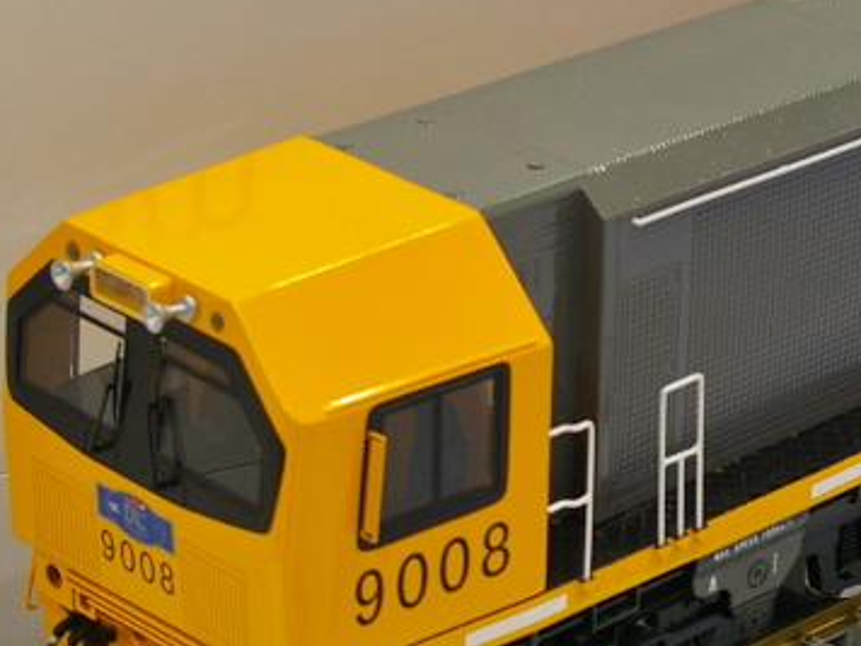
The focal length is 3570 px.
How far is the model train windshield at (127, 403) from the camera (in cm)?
97.6
